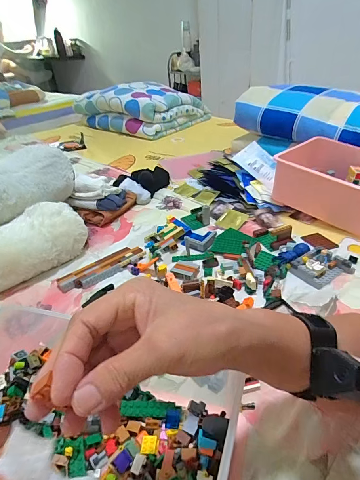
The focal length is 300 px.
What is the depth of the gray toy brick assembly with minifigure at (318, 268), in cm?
54.9
